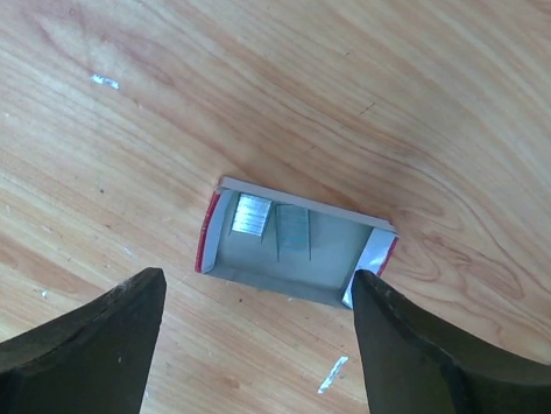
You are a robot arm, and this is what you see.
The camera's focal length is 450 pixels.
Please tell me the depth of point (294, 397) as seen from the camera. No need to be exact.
Somewhere near 22 centimeters.

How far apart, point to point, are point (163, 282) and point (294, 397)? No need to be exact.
About 10 centimeters, straight-line.

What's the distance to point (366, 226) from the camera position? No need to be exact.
That's 17 centimeters.

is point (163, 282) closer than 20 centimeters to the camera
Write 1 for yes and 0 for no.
1

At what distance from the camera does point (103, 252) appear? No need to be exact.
Maybe 18 centimeters.

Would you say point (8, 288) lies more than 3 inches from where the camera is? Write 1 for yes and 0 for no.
1

